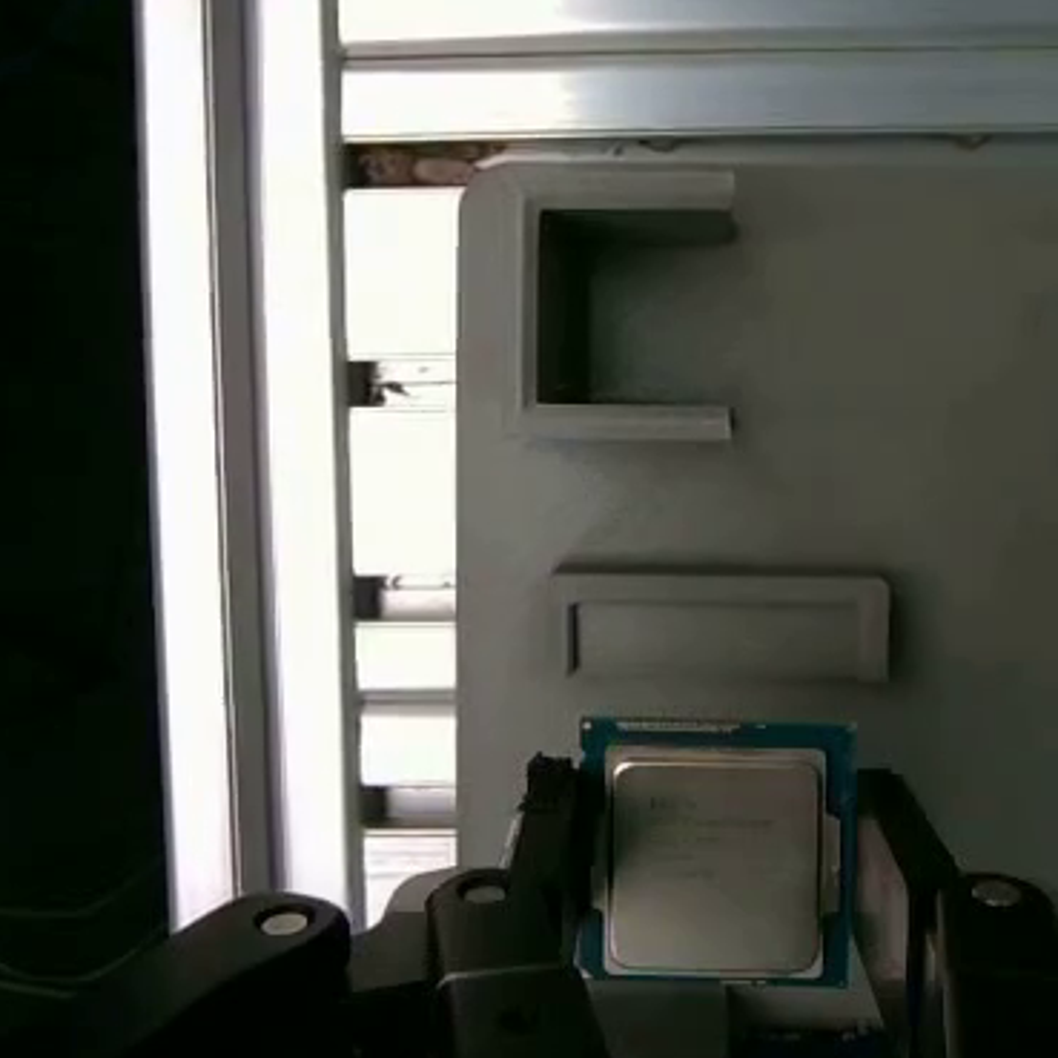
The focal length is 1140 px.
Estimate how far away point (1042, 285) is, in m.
0.199
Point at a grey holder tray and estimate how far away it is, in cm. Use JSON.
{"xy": [1019, 606], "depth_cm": 20.2}
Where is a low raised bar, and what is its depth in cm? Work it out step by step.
Position in the image: (726, 623)
Edge pixels: (548, 625), (889, 629)
Apparent size = sqrt((889 - 548)^2 + (629 - 625)^2) = 341 px
Actual size: about 5.8 cm
Depth = focal length * actual size / apparent size = 1140 * 5.8 / 341 = 19.4 cm
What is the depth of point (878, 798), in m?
0.147
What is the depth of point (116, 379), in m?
1.049
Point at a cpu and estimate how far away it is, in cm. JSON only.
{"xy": [715, 867], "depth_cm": 15.5}
